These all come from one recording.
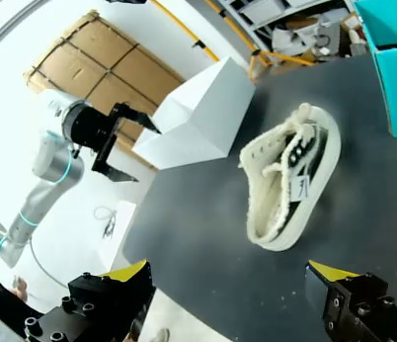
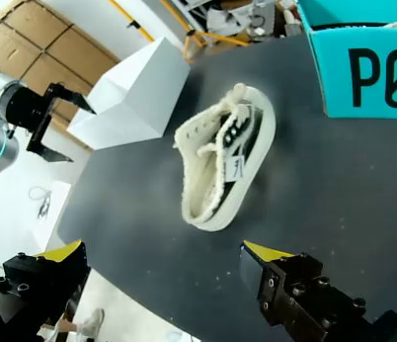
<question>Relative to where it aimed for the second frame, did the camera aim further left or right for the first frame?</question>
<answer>Left.</answer>
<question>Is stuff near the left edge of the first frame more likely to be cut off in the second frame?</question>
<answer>Yes.</answer>
